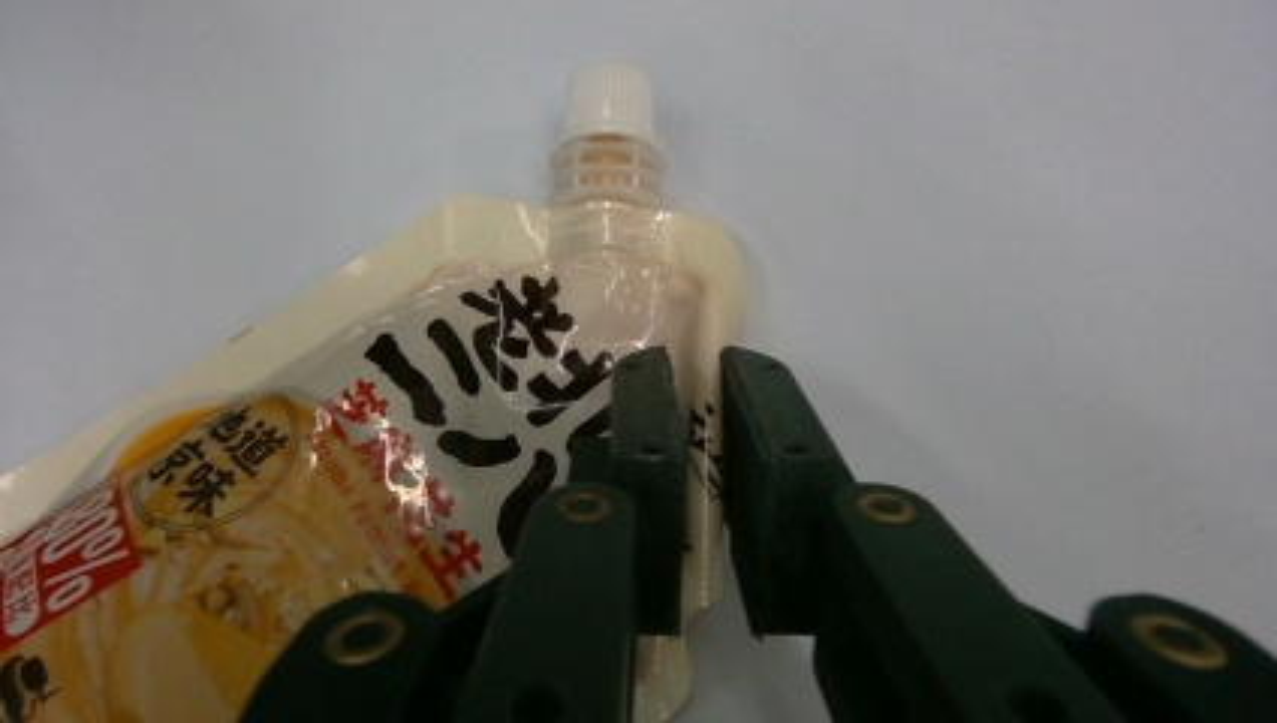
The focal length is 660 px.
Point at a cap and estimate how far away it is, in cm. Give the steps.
Pixel: (609, 85)
Edge pixels: (569, 101), (653, 104)
Size in pixels = √((653 − 569)² + (104 − 101)²) = 84 px
Physical size ≈ 1.6 cm
Distance = focal length × physical size ÷ size in pixels = 660 × 1.6 ÷ 84 = 12.6 cm
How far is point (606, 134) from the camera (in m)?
0.117
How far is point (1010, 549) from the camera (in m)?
0.109
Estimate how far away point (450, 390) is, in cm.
10.7
